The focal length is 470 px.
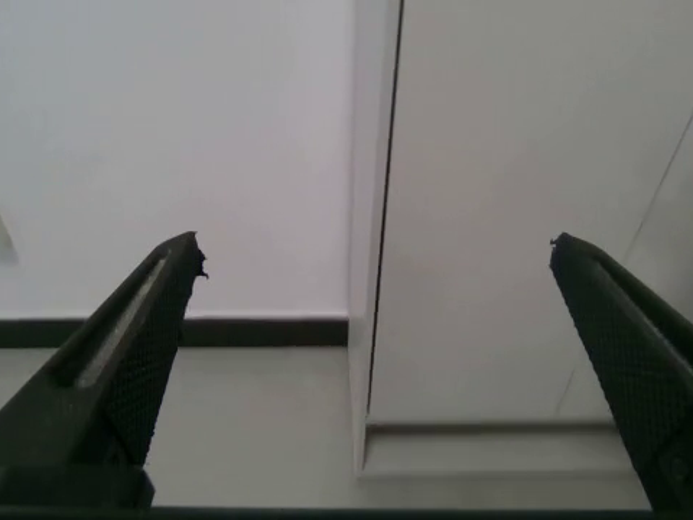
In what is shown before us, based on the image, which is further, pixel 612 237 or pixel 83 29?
pixel 83 29

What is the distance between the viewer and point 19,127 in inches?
23.00

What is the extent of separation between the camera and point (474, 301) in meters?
0.45

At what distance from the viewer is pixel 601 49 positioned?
12.94 inches

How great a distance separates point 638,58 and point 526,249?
166mm

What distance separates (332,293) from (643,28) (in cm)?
53.0

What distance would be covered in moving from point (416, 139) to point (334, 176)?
29.7cm

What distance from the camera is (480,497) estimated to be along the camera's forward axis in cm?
62.0

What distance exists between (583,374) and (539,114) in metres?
0.32

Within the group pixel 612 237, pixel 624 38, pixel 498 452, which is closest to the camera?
pixel 624 38

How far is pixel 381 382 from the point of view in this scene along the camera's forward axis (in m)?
0.51

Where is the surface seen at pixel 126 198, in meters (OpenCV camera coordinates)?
(-0.306, -0.085, 0.643)

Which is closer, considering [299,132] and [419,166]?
[419,166]

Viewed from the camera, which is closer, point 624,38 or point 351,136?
point 624,38

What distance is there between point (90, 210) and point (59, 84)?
0.17m

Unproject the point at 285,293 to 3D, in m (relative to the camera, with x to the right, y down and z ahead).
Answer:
(-0.099, 0.054, 0.746)

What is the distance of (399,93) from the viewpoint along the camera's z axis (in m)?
0.33

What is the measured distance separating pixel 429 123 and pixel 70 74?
1.517ft

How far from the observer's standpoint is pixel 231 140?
0.61m

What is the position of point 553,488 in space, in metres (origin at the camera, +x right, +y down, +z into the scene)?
(0.286, 0.316, 0.640)

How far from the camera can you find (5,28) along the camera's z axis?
1.727ft

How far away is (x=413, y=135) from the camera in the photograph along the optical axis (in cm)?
35.2

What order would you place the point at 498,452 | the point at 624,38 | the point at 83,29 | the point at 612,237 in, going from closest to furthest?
the point at 624,38 < the point at 612,237 < the point at 83,29 < the point at 498,452
